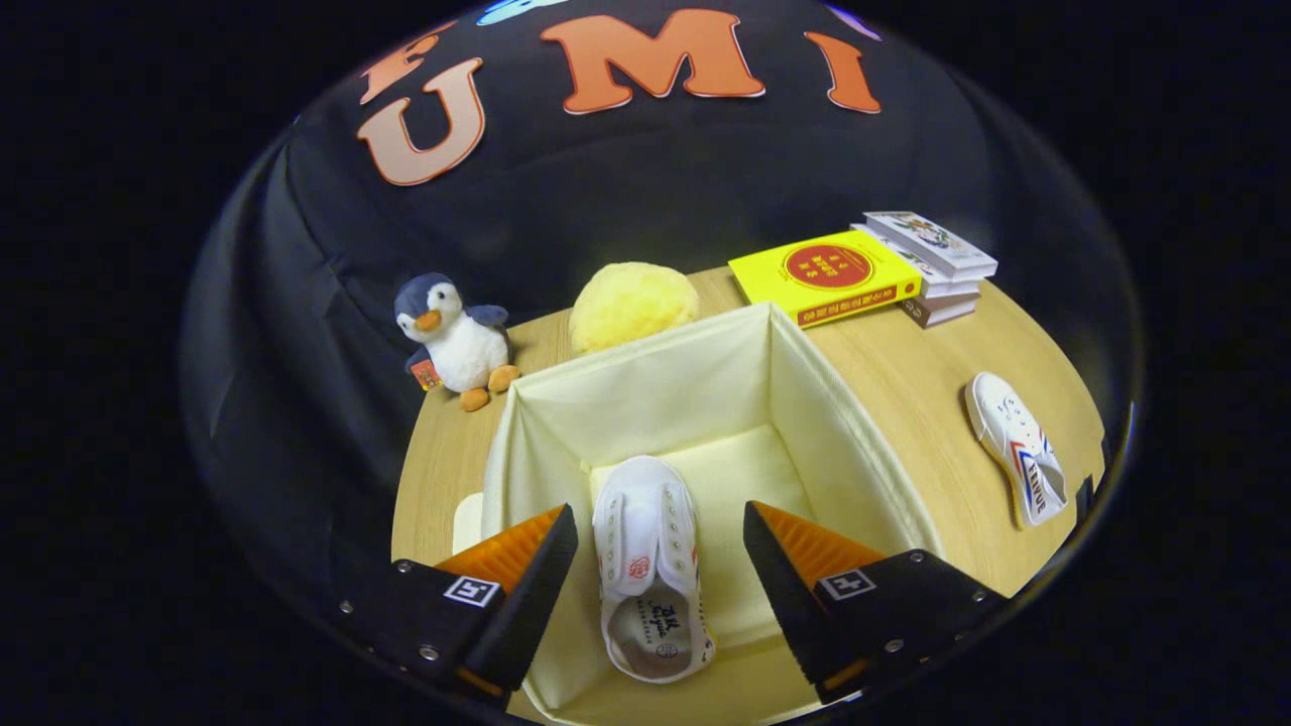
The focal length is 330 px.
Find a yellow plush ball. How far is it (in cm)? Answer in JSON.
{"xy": [638, 298], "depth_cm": 35.5}
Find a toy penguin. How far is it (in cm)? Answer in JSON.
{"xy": [464, 341], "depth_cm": 41.5}
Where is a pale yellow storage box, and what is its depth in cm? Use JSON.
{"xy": [719, 396], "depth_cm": 27.0}
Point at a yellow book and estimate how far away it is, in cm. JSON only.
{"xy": [831, 275], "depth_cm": 39.3}
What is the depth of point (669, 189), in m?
0.53
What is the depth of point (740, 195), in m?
0.54
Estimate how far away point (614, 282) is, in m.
0.37
